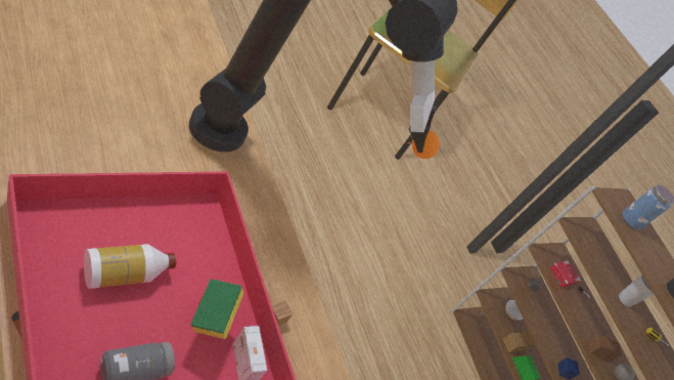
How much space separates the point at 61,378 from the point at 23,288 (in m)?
0.156

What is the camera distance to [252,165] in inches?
57.80

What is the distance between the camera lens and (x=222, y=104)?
1357 millimetres

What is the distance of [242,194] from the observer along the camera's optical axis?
4.604ft

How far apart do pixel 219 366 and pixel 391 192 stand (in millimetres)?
1613

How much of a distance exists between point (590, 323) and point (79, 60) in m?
1.641

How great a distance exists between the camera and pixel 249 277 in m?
1.239

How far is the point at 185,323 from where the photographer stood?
1156 millimetres

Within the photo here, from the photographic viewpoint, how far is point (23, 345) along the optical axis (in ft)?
3.335

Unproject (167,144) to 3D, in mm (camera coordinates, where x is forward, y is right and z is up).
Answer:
(1399, -375, 100)

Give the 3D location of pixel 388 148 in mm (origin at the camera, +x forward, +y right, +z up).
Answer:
(2826, 235, 192)

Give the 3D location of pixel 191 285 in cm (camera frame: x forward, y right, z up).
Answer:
(120.8, -27.8, -18.3)

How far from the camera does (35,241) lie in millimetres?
1135

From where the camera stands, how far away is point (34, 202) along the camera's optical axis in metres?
1.181

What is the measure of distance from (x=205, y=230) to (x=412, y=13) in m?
0.607

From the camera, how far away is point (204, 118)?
144.7 centimetres
